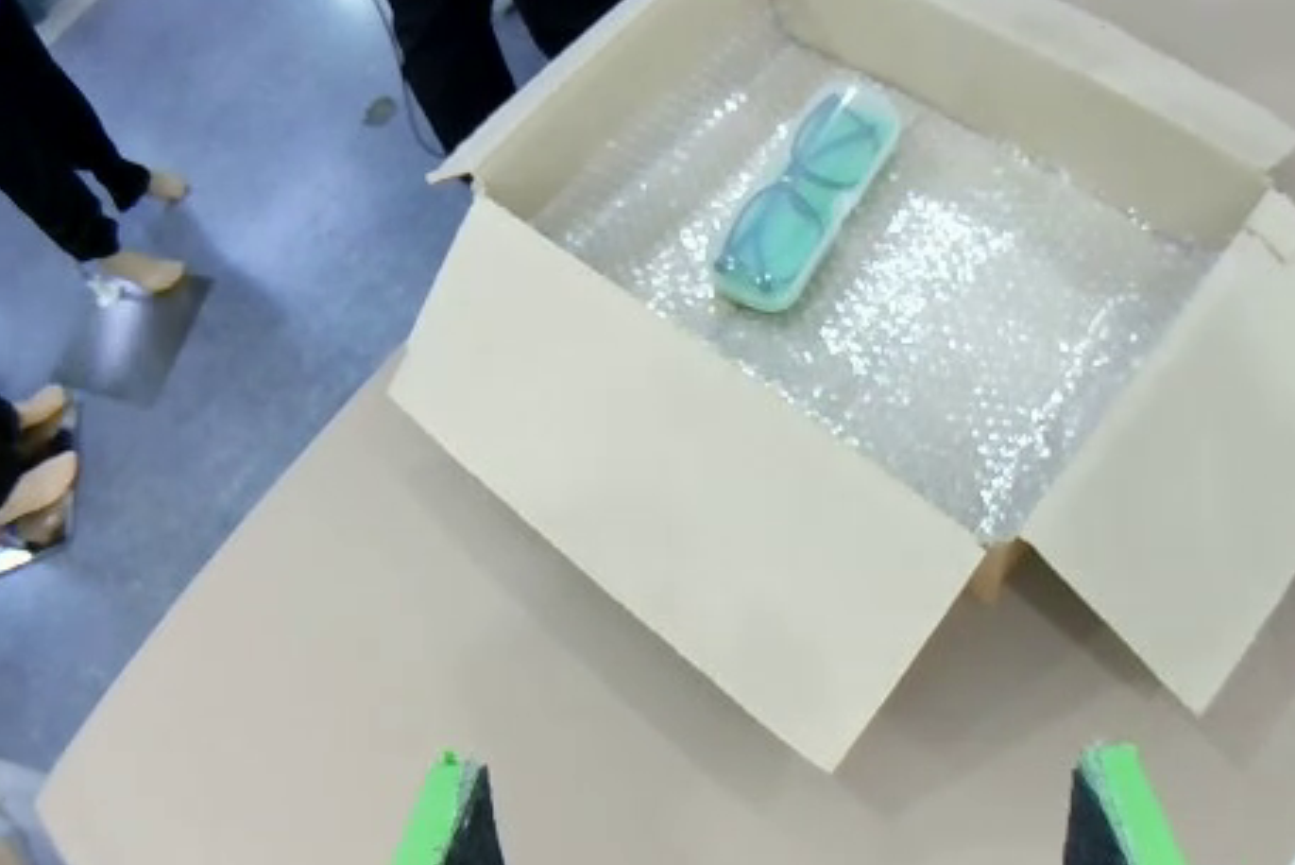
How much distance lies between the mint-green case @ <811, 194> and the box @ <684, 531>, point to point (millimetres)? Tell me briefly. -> Around 233 millimetres, point to point.
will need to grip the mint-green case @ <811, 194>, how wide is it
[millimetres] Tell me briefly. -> Just about 50 millimetres.
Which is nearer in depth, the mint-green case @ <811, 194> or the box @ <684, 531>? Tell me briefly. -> The box is closer.
